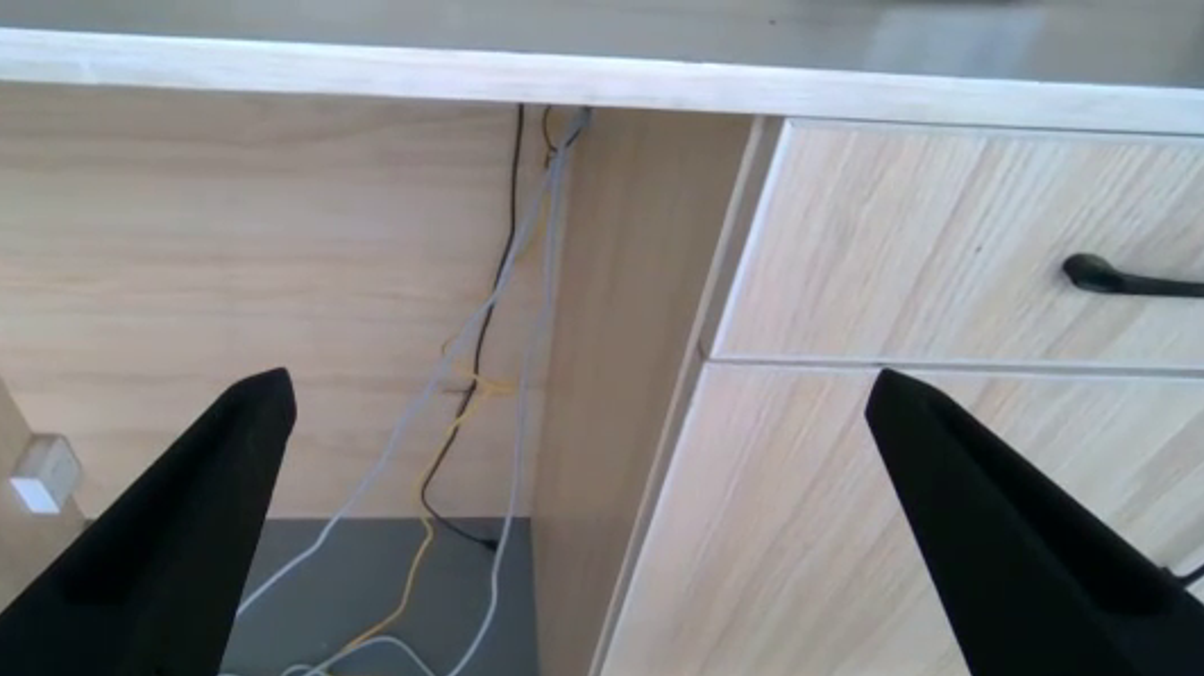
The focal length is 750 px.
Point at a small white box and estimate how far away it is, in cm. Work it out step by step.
Location: (46, 475)
Opposite edges: (27, 509), (66, 440)
Size in pixels = sqrt((66 - 27)^2 + (509 - 440)^2) = 79 px
Real size ≈ 11.2 cm
Depth = focal length * real size / size in pixels = 750 * 11.2 / 79 = 106.3 cm
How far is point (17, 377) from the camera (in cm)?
104.3
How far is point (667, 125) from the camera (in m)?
0.45
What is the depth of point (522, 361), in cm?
104.3
